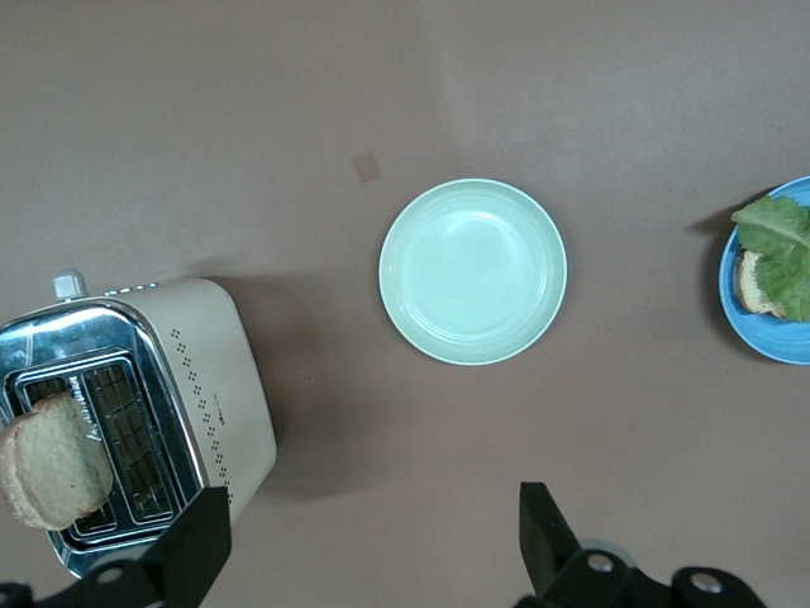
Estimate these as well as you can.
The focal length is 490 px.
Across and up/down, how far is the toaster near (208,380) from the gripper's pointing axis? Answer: 17.5 cm left / 2.8 cm down
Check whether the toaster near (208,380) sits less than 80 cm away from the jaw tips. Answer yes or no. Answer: yes
